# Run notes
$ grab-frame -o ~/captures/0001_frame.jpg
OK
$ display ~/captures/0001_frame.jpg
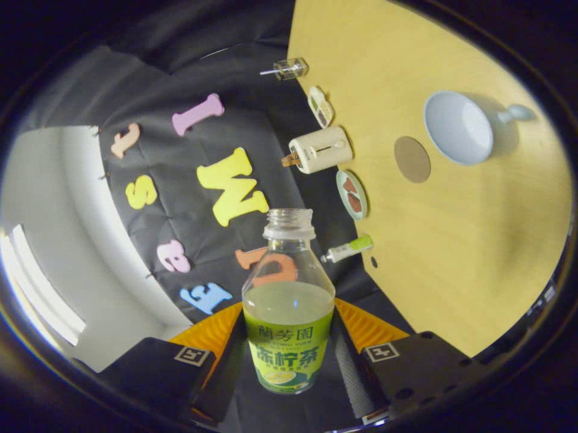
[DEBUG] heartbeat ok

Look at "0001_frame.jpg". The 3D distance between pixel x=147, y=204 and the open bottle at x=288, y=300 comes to 116.3 cm.
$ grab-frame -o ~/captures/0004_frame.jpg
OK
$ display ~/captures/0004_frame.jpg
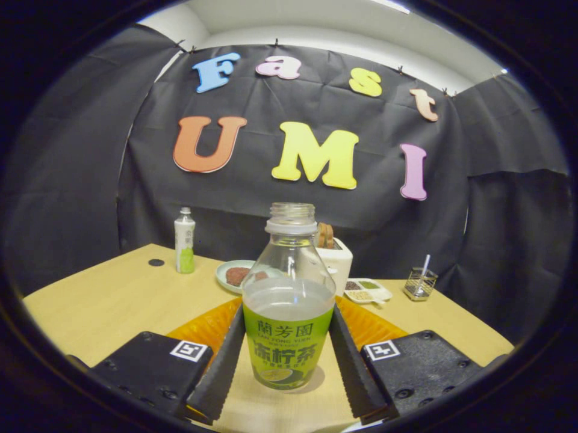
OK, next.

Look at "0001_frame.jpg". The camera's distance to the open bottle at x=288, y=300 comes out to 9.8 cm.
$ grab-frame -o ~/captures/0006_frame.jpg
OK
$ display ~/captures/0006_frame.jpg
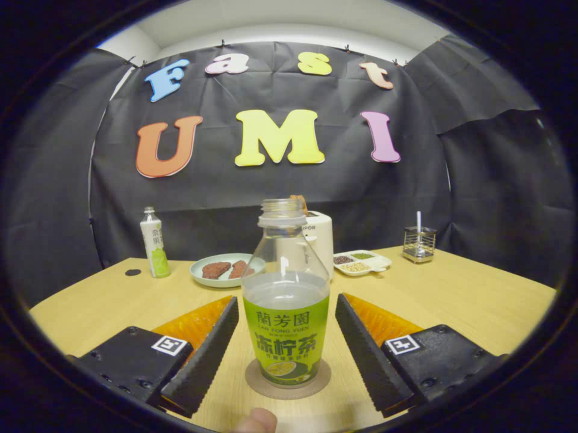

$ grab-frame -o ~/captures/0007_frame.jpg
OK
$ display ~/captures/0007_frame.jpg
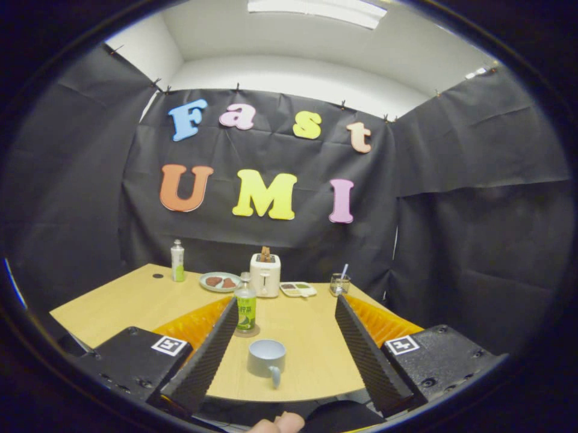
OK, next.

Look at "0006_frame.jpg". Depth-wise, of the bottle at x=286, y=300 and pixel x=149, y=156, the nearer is the bottle at x=286, y=300.
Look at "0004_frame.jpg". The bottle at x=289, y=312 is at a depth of 9.1 cm.
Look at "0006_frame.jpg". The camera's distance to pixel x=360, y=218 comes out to 73.9 cm.
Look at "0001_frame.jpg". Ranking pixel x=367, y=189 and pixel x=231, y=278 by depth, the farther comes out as pixel x=231, y=278.
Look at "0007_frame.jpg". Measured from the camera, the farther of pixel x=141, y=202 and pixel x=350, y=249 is pixel x=350, y=249.
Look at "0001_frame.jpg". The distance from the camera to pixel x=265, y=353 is 9.5 cm.
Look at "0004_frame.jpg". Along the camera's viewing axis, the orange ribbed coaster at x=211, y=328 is 8.7 cm out.
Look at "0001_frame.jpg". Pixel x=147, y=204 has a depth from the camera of 90.8 cm.
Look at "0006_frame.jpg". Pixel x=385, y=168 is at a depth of 74.8 cm.
